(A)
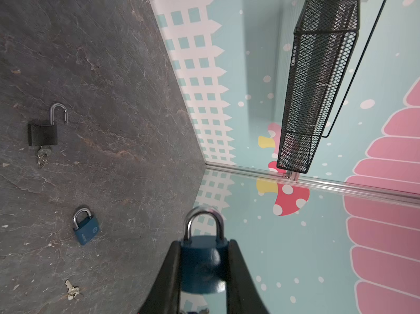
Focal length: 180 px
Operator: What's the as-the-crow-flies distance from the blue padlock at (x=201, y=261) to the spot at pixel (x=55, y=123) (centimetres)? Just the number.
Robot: 30.5
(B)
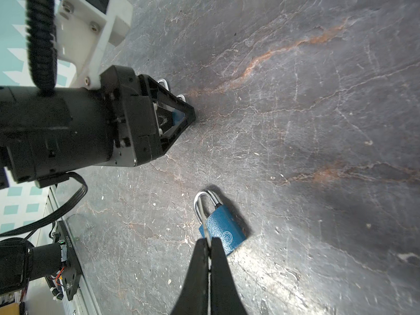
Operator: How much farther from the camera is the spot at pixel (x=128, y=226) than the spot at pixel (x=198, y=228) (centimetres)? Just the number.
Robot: 8.9
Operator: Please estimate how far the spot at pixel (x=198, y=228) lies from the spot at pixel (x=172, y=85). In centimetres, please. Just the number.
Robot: 18.1
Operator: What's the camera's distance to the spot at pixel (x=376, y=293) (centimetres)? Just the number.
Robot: 10.8
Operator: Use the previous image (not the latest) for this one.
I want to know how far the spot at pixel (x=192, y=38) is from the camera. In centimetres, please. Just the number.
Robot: 49.5
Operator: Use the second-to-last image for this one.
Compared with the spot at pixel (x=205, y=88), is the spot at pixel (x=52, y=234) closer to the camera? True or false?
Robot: true
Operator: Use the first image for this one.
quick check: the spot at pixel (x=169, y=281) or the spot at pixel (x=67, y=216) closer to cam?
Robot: spot at pixel (x=169, y=281)
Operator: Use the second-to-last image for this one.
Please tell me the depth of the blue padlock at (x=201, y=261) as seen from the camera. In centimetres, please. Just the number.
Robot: 8.7
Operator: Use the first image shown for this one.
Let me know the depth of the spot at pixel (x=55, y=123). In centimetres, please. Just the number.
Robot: 25.8
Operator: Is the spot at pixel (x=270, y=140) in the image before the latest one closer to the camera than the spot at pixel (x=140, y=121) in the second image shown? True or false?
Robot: false
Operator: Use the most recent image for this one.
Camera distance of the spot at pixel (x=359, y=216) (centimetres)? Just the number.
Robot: 11.5
